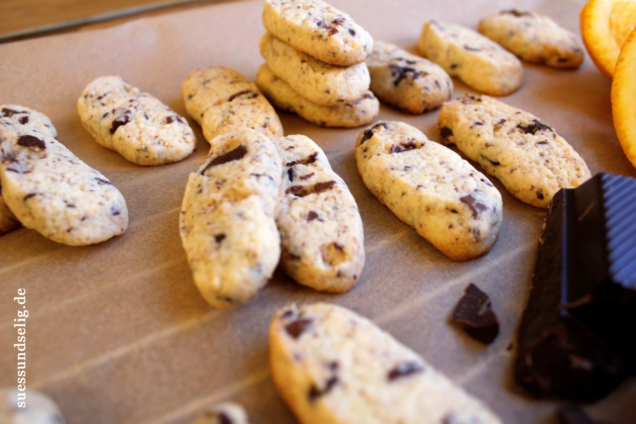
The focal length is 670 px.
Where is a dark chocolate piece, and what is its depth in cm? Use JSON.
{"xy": [476, 315], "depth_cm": 19.3}
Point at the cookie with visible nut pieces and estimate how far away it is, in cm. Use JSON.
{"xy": [232, 218], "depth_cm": 18.9}
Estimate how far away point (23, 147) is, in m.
0.219
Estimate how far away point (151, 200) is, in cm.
23.8
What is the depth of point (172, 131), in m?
0.252
